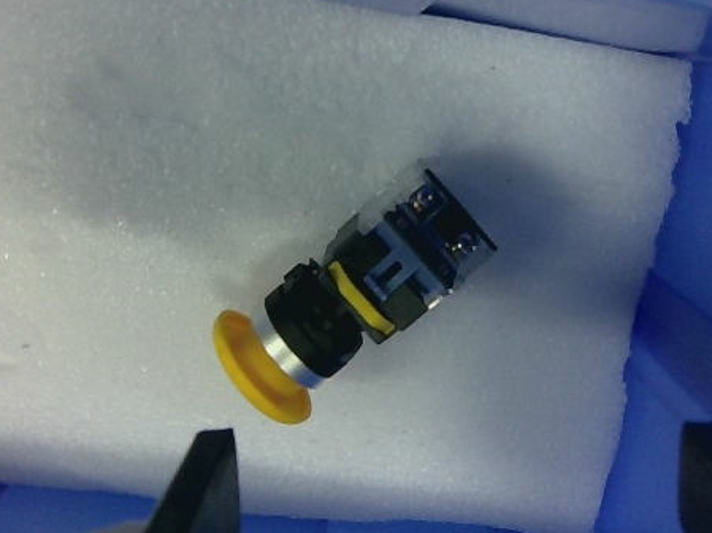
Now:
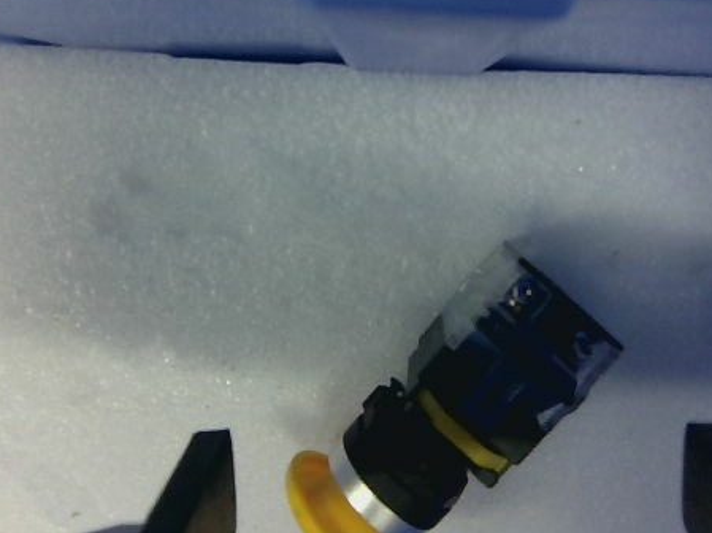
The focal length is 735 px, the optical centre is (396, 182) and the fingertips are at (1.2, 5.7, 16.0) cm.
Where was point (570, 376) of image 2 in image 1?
[452, 266]
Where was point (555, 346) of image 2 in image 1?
[445, 242]
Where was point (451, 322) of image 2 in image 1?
[364, 215]
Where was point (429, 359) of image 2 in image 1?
[343, 240]
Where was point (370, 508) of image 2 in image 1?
[280, 354]
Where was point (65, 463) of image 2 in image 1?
[20, 302]
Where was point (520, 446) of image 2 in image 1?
[407, 316]
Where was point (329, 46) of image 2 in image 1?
out of view
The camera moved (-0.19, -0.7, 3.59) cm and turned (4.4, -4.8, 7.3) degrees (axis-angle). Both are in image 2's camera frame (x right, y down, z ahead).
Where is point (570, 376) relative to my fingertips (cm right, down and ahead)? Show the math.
In image 1: (452, 266)
Lens distortion: small
With the camera's turn undone = (452, 266) rotated by (-4.4, 4.8, -7.3) degrees = (530, 313)
Shift in y = 313 − 376 = -63 px
Pixels from centre = 313 − 182 = 131 px
Depth = (focal length × move down − pixels from centre × move ahead) ÷ shift = (735 × (-0.7) − 131 × 3.59) ÷ (-63) = (-514.5 − 470.29) ÷ (-63) = -984.79 ÷ (-63) = 15.6 cm
Right of the camera = (x − centre x) × depth ÷ focal length = (570 − 396) × 15.6 ÷ 735 = 3.7 cm
Down from the camera = (y − centre y) × depth ÷ focal length = (376 − 182) × 15.6 ÷ 735 = 4.1 cm
Offset = (right, down, depth) − fingertips = (3.7, 4.1, 15.6) − (1.2, 5.7, 16.0) = (2.5, -1.6, -0.4) cm
Between the fingers? maybe
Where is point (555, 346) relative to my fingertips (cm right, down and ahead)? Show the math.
In image 1: (445, 242)
Lens distortion: small
With the camera's turn undone = (445, 242) rotated by (-4.4, 4.8, -7.3) degrees = (519, 289)
Shift in y = 289 − 346 = -57 px
Pixels from centre = 289 − 182 = 107 px
Depth = (focal length × move down − pixels from centre × move ahead) ÷ shift = (735 × (-0.7) − 107 × 3.59) ÷ (-57) = (-514.5 − 384.13) ÷ (-57) = -898.63 ÷ (-57) = 15.8 cm
Right of the camera = (x − centre x) × depth ÷ focal length = (555 − 396) × 15.8 ÷ 735 = 3.4 cm
Down from the camera = (y − centre y) × depth ÷ focal length = (346 − 182) × 15.8 ÷ 735 = 3.5 cm
Offset = (right, down, depth) − fingertips = (3.4, 3.5, 15.8) − (1.2, 5.7, 16.0) = (2.2, -2.2, -0.2) cm
Between the fingers? no
